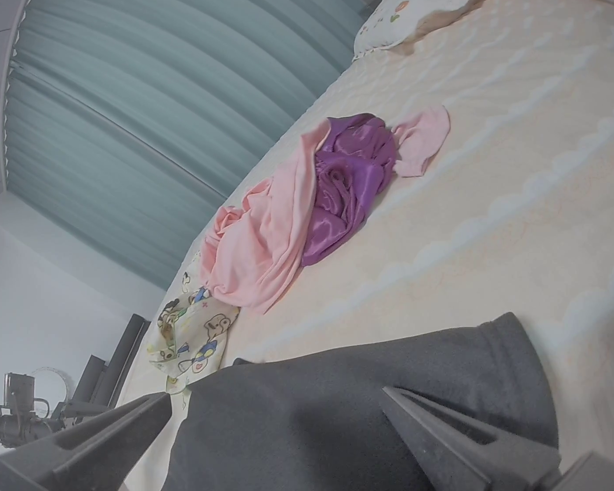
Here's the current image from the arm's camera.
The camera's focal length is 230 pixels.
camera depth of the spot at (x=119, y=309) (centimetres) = 198
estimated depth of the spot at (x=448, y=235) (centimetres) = 14
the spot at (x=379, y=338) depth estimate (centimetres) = 13
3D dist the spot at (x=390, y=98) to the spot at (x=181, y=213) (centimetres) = 191
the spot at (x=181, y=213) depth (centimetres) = 182
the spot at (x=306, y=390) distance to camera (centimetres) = 11
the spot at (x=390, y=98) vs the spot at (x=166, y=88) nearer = spot at (x=390, y=98)
